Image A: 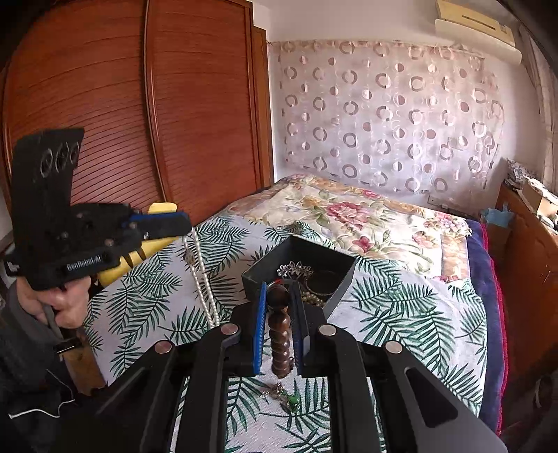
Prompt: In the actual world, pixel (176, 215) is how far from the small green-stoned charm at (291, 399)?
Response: Close to 22.9 cm.

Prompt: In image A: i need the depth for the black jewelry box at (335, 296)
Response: Approximately 27.2 cm.

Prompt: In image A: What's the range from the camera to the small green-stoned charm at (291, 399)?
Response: 19.3 cm.

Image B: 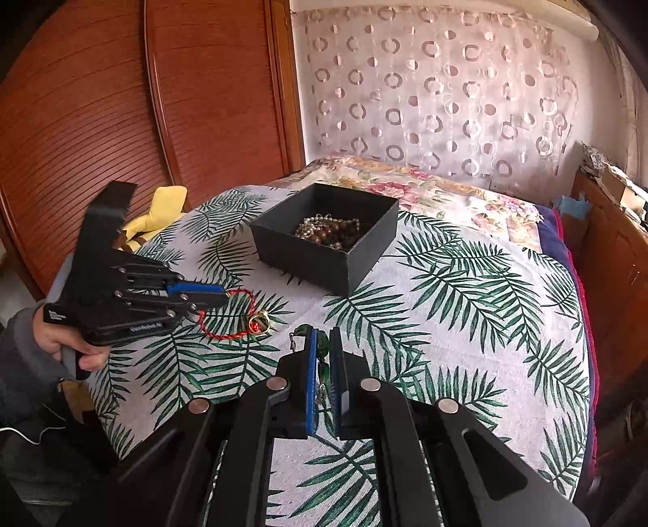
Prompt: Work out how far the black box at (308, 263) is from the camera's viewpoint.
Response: Its depth is about 24.5 cm.

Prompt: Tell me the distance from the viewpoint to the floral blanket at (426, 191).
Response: Maybe 109.6 cm.

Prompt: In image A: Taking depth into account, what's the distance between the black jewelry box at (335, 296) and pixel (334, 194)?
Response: That's roughly 117.0 cm.

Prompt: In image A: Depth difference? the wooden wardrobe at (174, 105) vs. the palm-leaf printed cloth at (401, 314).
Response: Depth difference is 50.3 cm.

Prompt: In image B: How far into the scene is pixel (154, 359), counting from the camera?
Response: 20.0 cm, roughly.

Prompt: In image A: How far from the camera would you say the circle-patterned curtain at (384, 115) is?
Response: About 152.6 cm from the camera.

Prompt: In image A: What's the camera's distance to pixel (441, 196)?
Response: That's 154.5 cm.

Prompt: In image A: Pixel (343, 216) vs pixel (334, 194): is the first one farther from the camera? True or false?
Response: False

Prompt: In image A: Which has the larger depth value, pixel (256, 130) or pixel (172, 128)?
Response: Pixel (256, 130) is deeper.

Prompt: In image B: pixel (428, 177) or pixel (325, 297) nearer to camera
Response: Pixel (325, 297).

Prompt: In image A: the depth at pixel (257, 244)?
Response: The camera is 46.2 cm from pixel (257, 244).

